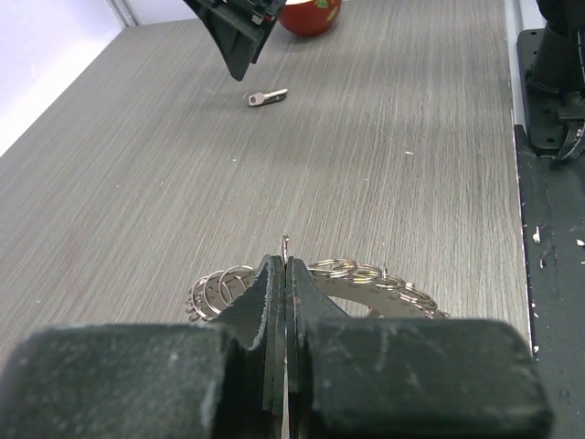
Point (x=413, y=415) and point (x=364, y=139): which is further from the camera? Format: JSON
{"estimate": "point (x=364, y=139)"}
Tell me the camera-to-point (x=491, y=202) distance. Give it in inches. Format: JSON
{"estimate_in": 12.0}
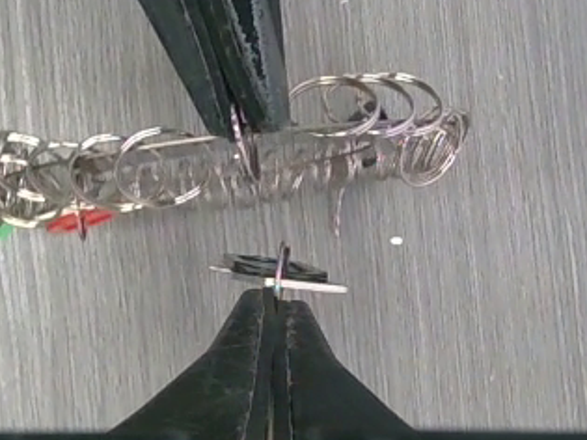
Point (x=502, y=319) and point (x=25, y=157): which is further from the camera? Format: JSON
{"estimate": "point (x=502, y=319)"}
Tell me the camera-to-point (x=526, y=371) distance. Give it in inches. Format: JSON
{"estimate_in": 14.0}
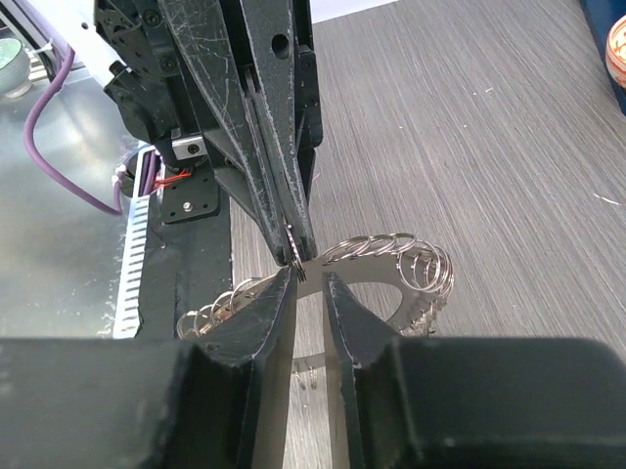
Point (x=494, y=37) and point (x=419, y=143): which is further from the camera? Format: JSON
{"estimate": "point (x=494, y=37)"}
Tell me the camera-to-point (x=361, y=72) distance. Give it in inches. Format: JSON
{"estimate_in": 20.4}
